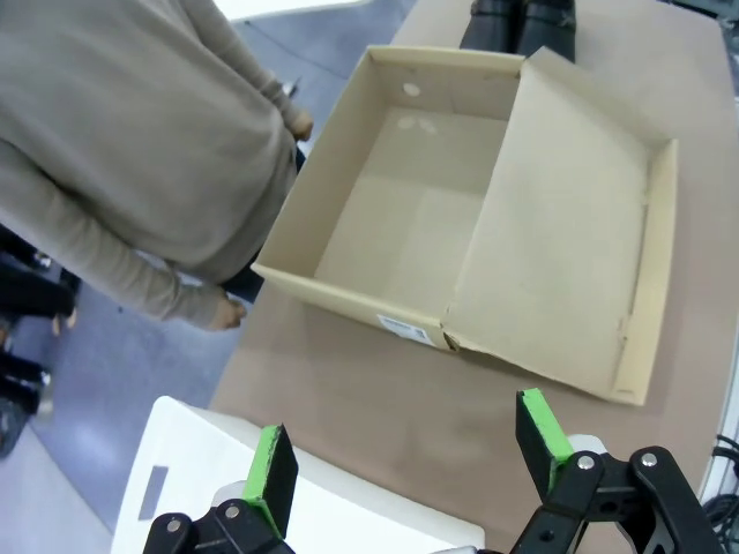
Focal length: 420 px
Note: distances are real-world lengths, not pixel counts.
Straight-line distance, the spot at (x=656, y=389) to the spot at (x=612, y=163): 26.1 cm.
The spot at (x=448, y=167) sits 53.6 cm from the camera.
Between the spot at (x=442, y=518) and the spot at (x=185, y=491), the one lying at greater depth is the spot at (x=185, y=491).
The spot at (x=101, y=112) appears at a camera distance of 40.0 cm.
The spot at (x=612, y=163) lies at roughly 41.9 cm from the camera.
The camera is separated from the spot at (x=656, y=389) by 36.7 cm.
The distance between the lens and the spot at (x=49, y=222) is 40.5 cm.
